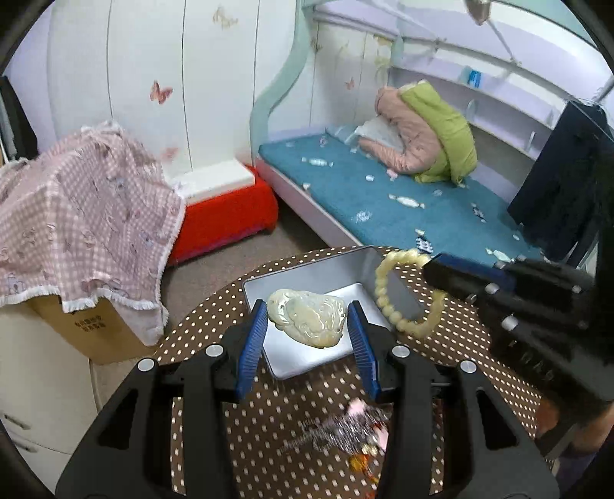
depth at point 333,132: 4.9 feet
point 279,104 observed depth: 4.0 feet
point 361,112–point 222,167 distance: 3.7 feet
